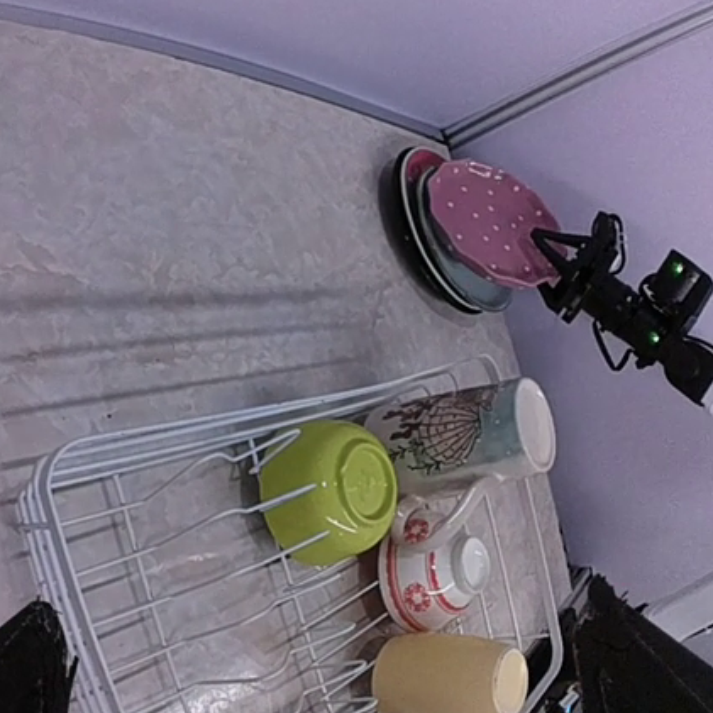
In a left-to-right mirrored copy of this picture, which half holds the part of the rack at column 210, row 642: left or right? right
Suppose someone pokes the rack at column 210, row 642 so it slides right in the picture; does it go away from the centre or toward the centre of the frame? toward the centre
